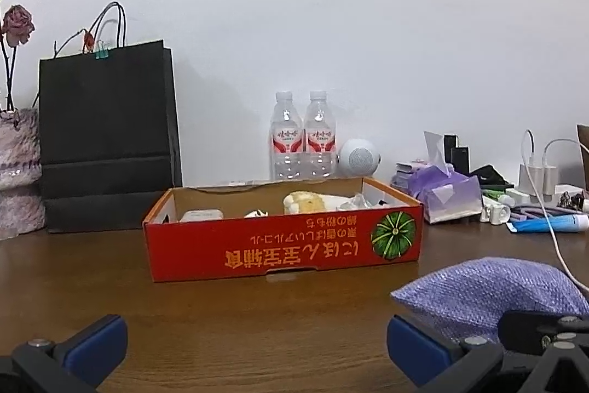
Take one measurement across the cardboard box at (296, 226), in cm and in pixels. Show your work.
True size: about 32.4 cm
Edges: (145, 236), (422, 219)
Apparent size = sqrt((422 - 145)^2 + (236 - 219)^2) = 278 px
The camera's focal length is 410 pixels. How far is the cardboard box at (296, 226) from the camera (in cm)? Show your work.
Depth = focal length * true size / apparent size = 410 * 32.4 / 278 = 47.8 cm
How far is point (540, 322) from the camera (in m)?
0.139
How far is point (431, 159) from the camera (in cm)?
68.6
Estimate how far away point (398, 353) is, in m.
0.127
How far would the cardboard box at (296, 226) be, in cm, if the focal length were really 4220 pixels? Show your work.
Depth = focal length * true size / apparent size = 4220 * 32.4 / 278 = 491.8 cm
